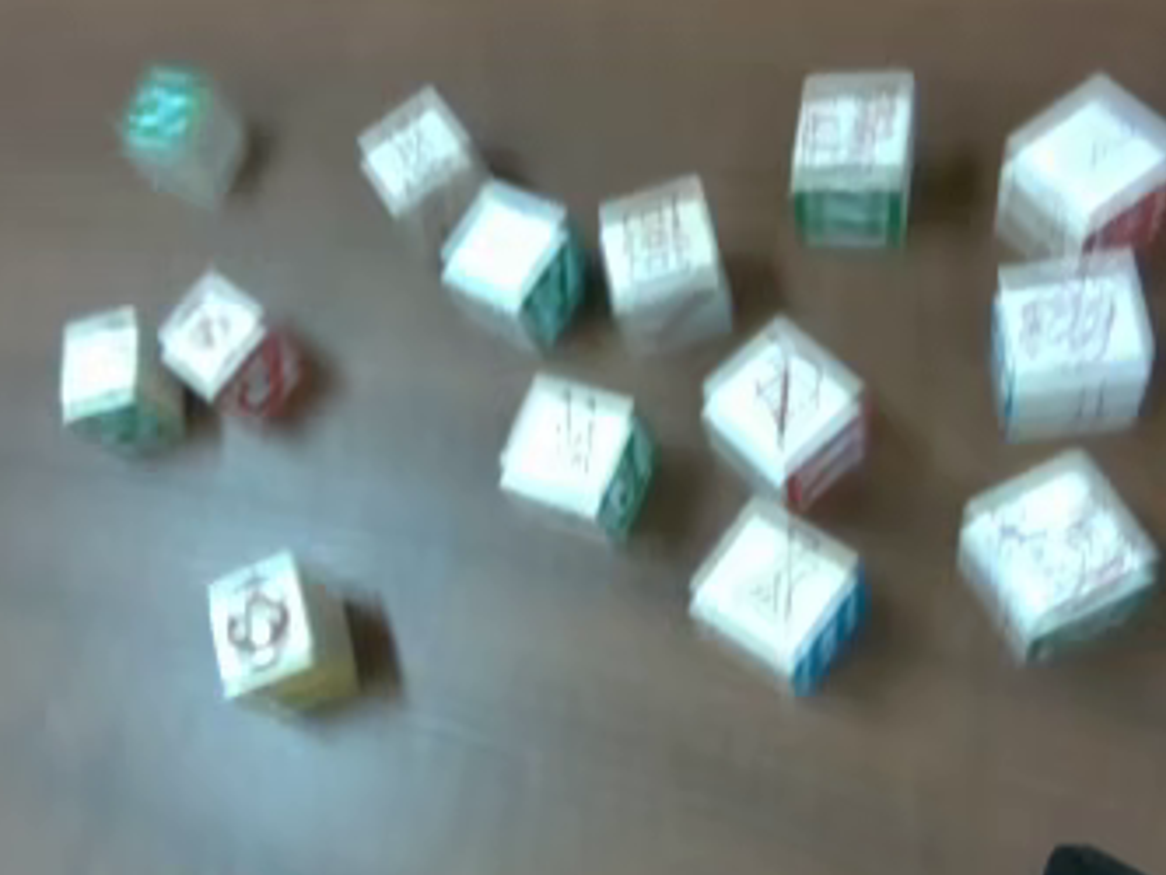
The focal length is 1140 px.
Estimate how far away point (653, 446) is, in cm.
32.4
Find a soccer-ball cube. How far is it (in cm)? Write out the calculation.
Location: (1090, 169)
Edges: (1020, 131), (1154, 233)
Apparent size = sqrt((1154 - 1020)**2 + (233 - 131)**2) = 168 px
Physical size ~ 4.2 cm
Distance from the camera = focal length * physical size / apparent size = 1140 * 4.2 / 168 = 28.5 cm
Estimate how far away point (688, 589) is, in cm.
31.0
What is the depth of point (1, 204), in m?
0.47
